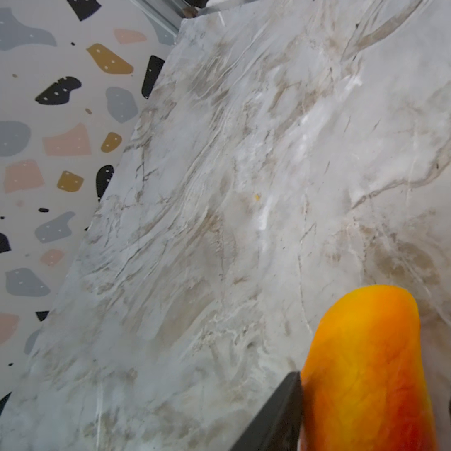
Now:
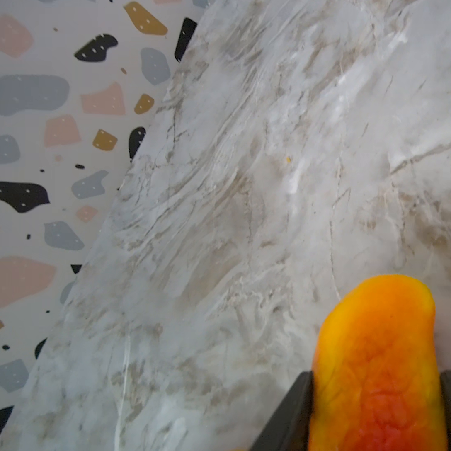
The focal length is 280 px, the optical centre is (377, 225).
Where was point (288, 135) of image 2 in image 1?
[256, 173]
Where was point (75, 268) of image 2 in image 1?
[41, 316]
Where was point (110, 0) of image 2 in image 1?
[72, 43]
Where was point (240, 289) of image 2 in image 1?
[214, 327]
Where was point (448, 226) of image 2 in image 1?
[404, 256]
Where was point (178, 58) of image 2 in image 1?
[146, 95]
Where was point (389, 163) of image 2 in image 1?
[350, 198]
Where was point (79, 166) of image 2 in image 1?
[43, 210]
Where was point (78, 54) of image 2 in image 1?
[39, 98]
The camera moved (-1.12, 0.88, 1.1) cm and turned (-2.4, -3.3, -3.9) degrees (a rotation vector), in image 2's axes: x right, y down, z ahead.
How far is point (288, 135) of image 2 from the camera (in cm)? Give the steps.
In image 1: (256, 173)
Lens distortion: small, but non-square pixels can throw off triangulation
Depth by eye ≈ 19.1 cm
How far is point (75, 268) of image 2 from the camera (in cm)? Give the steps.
In image 1: (41, 316)
Lens distortion: small, but non-square pixels can throw off triangulation
Depth by eye ≈ 34.9 cm
